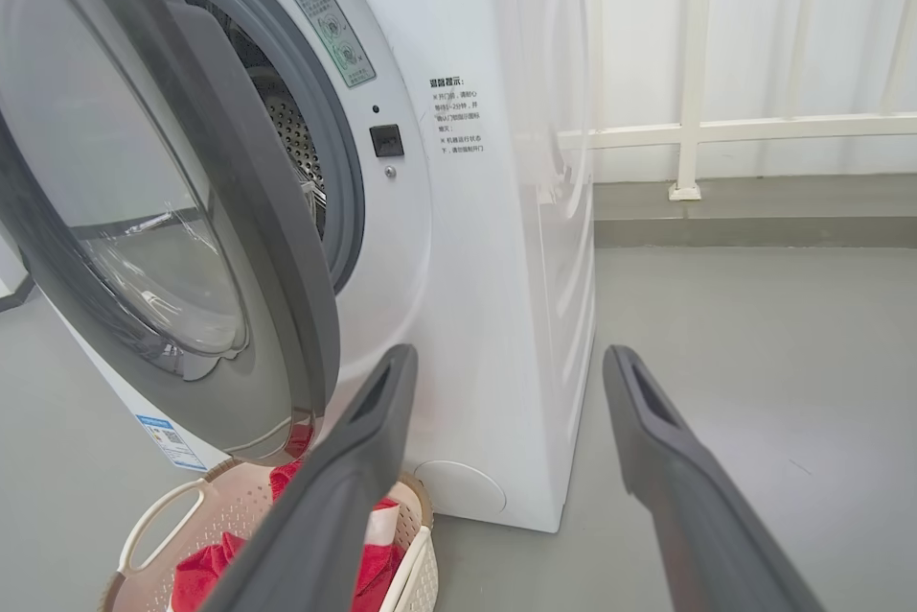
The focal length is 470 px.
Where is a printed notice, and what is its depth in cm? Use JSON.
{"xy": [454, 99], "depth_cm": 30.4}
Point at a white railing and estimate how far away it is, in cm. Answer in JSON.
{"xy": [684, 132], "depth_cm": 116.8}
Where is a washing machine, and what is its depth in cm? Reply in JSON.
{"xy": [250, 118], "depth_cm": 21.7}
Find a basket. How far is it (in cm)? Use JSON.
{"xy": [229, 509], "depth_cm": 56.7}
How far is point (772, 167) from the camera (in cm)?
127.6
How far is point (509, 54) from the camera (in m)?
0.297
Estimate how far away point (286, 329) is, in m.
0.262
